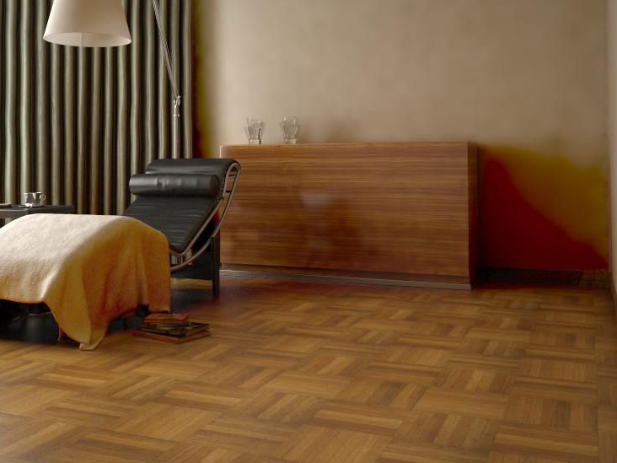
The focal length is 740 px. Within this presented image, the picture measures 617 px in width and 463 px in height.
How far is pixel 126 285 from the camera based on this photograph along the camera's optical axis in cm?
344

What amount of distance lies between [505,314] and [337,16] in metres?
2.46

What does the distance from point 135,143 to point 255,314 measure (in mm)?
2050

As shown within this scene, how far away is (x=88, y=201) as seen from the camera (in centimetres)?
524

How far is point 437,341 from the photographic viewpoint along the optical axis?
10.8 ft

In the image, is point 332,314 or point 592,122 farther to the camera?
point 592,122

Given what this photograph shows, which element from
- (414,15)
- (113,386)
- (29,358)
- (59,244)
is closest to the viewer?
(113,386)

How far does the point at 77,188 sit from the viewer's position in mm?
5146

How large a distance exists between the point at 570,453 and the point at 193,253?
375 centimetres

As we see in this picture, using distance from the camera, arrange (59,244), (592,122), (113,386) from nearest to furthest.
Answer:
(113,386), (59,244), (592,122)

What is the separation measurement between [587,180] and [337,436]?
3200mm

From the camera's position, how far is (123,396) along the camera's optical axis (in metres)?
2.45

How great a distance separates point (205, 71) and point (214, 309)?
2.34 m

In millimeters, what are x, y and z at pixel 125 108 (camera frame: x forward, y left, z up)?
(5238, 1319, 881)

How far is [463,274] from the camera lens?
460 centimetres

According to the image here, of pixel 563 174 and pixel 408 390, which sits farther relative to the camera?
pixel 563 174

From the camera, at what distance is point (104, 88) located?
5192 millimetres

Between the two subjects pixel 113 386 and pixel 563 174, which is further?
pixel 563 174

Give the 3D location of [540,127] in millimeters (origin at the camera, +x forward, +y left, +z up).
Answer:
(4792, -1479, 665)

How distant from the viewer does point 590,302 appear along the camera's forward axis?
423 centimetres

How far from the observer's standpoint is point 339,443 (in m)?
2.08

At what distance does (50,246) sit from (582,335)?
7.75ft

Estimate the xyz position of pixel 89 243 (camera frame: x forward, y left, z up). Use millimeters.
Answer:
(3225, 953, -52)
